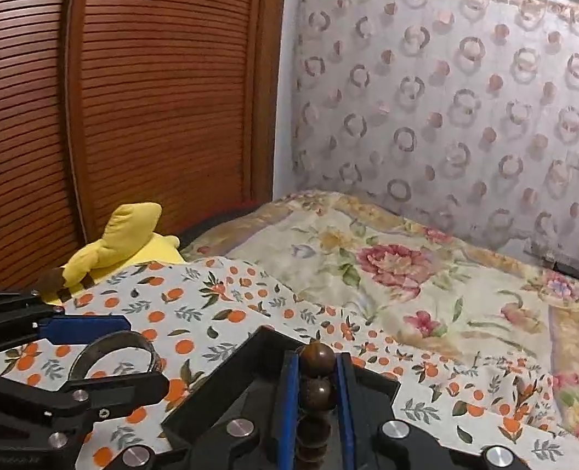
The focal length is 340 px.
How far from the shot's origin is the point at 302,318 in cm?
69.1

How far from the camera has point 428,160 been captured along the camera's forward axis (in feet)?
6.13

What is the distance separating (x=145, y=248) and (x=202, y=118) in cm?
59.6

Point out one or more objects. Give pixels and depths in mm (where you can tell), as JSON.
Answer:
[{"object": "dark wooden bead bracelet", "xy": [317, 359]}, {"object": "bangle", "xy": [112, 344]}, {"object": "box", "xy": [215, 398], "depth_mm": 243}]

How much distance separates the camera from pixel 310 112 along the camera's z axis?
2180 millimetres

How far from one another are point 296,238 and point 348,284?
271 mm

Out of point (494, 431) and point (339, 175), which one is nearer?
point (494, 431)

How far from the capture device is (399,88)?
1810 millimetres

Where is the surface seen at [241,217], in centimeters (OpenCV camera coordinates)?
(-18.0, -6.8, 126.2)

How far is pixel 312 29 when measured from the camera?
6.376 feet

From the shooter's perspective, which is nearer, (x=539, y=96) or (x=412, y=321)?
(x=412, y=321)

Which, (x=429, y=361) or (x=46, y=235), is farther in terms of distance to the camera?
(x=46, y=235)

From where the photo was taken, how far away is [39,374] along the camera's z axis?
274 millimetres

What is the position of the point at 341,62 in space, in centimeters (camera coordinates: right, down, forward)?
(30.3, -111.0, 194.0)

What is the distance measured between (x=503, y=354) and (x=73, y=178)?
121.1 cm

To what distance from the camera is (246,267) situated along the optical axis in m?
0.77

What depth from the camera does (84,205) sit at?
788 millimetres

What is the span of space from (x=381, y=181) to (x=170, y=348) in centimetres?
194.1
